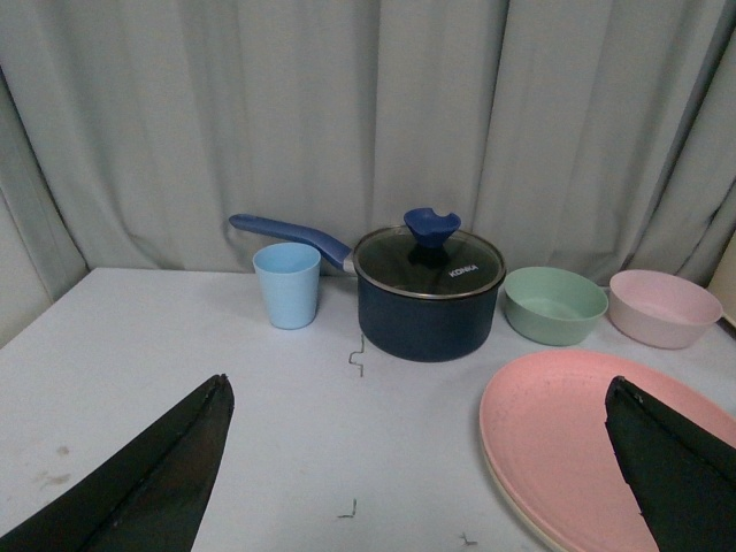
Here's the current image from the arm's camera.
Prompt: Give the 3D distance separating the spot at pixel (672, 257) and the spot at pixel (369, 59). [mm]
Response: approx. 463mm

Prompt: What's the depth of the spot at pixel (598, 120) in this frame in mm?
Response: approx. 514mm

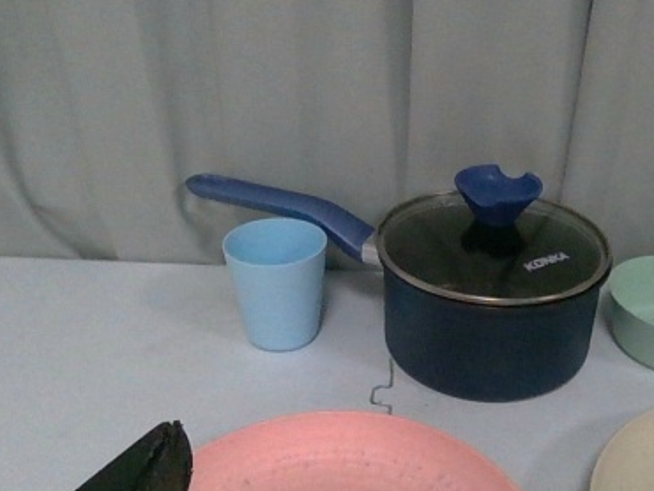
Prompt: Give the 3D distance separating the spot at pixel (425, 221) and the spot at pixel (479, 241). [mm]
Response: approx. 49mm

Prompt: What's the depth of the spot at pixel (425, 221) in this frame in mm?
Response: approx. 534mm

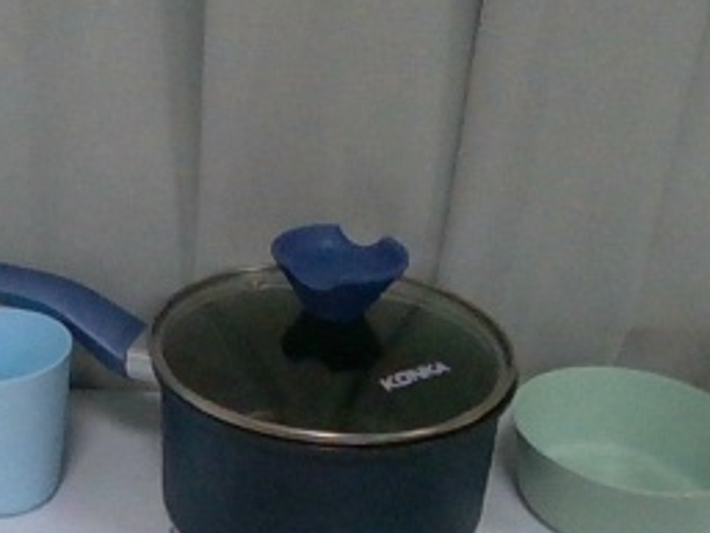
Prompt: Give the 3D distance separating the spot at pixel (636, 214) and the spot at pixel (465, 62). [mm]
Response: approx. 122mm

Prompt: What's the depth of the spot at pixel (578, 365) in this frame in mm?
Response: approx. 644mm

